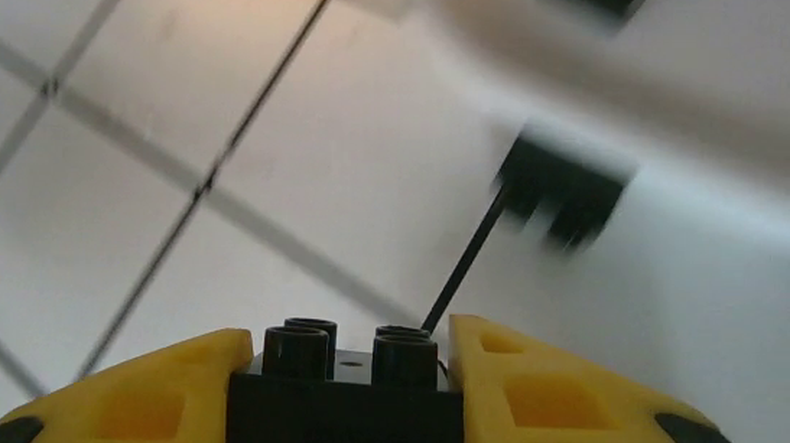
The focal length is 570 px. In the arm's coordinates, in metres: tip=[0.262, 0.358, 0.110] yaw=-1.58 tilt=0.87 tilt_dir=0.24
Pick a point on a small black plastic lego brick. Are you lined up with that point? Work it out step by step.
Small black plastic lego brick: at (343, 440)
Where the gripper would land if lowered straight down: (340, 356)
Offset right in the picture ≈ 0.006 m
Offset up in the picture ≈ -0.010 m
Picture right, in the arm's axes = (cos(yaw), sin(yaw)) = (cos(-1.58), sin(-1.58)) = (-0.009, -1.000)
Picture up, in the arm's axes = (-sin(yaw), cos(yaw)) = (1.000, -0.009)
Move = offset right × picture right + offset up × picture up = 0.006 × (-0.009, -1.000) + (-0.010) × (1.000, -0.009) = (-0.010, -0.006) m
Target = tip + move = (0.262, 0.358) + (-0.010, -0.006) = (0.252, 0.352) m
Distance to move = √((-0.010)² + (-0.006)²) = 0.012 m
Lined up (within 0.02 m)? 0.012 < 0.02, so yes
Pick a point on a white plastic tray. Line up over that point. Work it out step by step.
White plastic tray: at (675, 68)
Where the gripper would land if lowered straight down: (340, 356)
Offset right in the picture ≈ 0.088 m
Offset up in the picture ≈ 0.087 m
Picture right, in the arm's axes = (cos(yaw), sin(yaw)) = (cos(-1.58), sin(-1.58)) = (-0.009, -1.000)
Picture up, in the arm's axes = (-sin(yaw), cos(yaw)) = (1.000, -0.009)
Move = offset right × picture right + offset up × picture up = 0.088 × (-0.009, -1.000) + 0.087 × (1.000, -0.009) = (0.086, -0.089) m
Target = tip + move = (0.262, 0.358) + (0.086, -0.089) = (0.348, 0.269) m
Distance to move = √(0.086² + (-0.089)²) = 0.124 m
Lined up before the move (within 0.02 m)? 0.124 ≥ 0.02, so no
